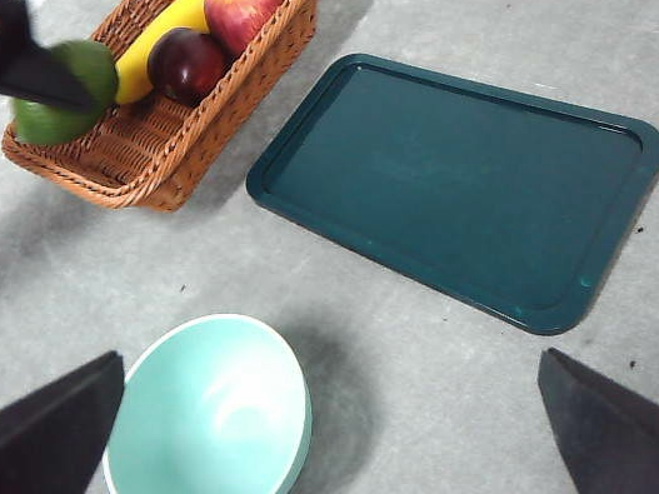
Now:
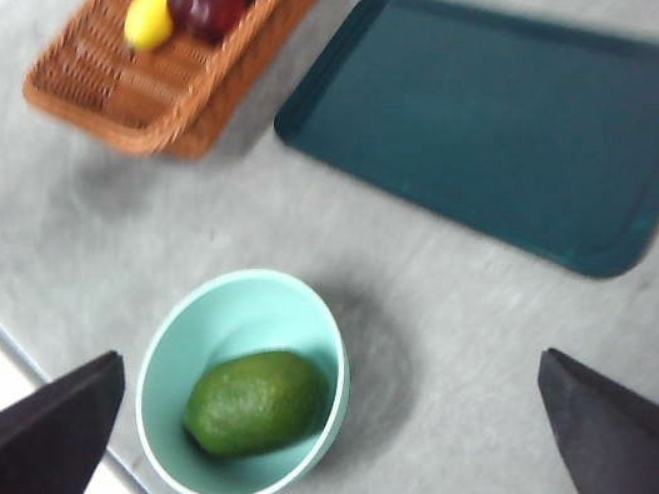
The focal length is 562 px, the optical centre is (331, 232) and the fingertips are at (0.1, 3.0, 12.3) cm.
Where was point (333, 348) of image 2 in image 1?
[296, 398]
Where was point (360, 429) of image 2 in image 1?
[320, 484]
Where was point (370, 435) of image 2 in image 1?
[330, 490]
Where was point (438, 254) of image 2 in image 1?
[398, 309]
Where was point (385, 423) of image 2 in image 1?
[345, 477]
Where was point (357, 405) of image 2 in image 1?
[318, 459]
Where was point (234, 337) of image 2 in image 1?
[201, 383]
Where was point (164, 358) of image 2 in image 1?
[131, 404]
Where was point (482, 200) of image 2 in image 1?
[439, 259]
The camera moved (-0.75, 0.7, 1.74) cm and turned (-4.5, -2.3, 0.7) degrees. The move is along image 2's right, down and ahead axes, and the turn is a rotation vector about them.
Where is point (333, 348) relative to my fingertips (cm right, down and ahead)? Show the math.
In image 1: (296, 398)
Lens distortion: small
With the camera's turn undone = (296, 398) rotated by (4.5, 2.3, -0.7) degrees = (321, 351)
Shift in x = 321 - 333 = -12 px
Pixels from centre = 321 - 331 = -10 px
Depth = (focal length * move right - pixels from centre * move ahead) / shift = (562 * (-0.75) - (-10) * 1.74) / (-12) = (-421.5 - (-17.4)) / (-12) = -404.1 / (-12) = 33.7 cm
Right of the camera = (x - centre x) * depth / focal length = (333 - 331) * 33.7 / 562 = 0.1 cm
Down from the camera = (y - centre y) * depth / focal length = (348 - 232) * 33.7 / 562 = 7.0 cm
Offset = (right, down, depth) - fingertips = (0.1, 7.0, 33.7) - (0.1, 3.0, 12.3) = (0.0, 4.0, 21.4) cm
Between the fingers? no
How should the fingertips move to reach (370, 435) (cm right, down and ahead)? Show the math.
In image 1: (330, 490)
Lens distortion: small
With the camera's turn undone = (330, 490) rotated by (4.5, 2.3, -0.7) degrees = (355, 438)
Shift in x = 355 - 370 = -15 px
Pixels from centre = 355 - 331 = 24 px
Depth = (focal length * move right - pixels from centre * move ahead) / shift = (562 * (-0.75) - 24 * 1.74) / (-15) = (-421.5 - 41.76) / (-15) = -463.26 / (-15) = 30.9 cm
Right of the camera = (x - centre x) * depth / focal length = (370 - 331) * 30.9 / 562 = 2.1 cm
Down from the camera = (y - centre y) * depth / focal length = (435 - 232) * 30.9 / 562 = 11.2 cm
Offset = (right, down, depth) - fingertips = (2.1, 11.2, 30.9) - (0.1, 3.0, 12.3) = (2.0, 8.2, 18.6) cm
Between the fingers? no
